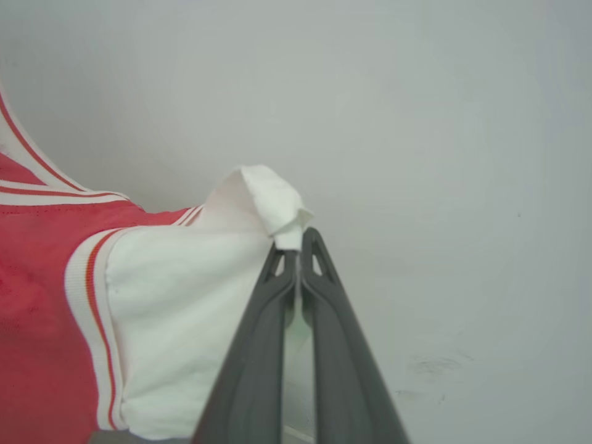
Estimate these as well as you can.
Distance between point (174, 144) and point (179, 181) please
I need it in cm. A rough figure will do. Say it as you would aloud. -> Five centimetres
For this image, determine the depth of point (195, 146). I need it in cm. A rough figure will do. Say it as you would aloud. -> Thirty-six centimetres
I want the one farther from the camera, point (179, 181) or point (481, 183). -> Point (179, 181)
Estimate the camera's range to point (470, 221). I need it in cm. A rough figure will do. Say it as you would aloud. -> Thirty-six centimetres
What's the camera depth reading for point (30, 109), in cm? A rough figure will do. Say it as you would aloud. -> Thirty-seven centimetres
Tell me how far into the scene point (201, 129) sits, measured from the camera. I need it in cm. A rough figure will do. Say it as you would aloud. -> Thirty-five centimetres
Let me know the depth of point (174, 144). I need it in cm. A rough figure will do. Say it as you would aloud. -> Thirty-six centimetres
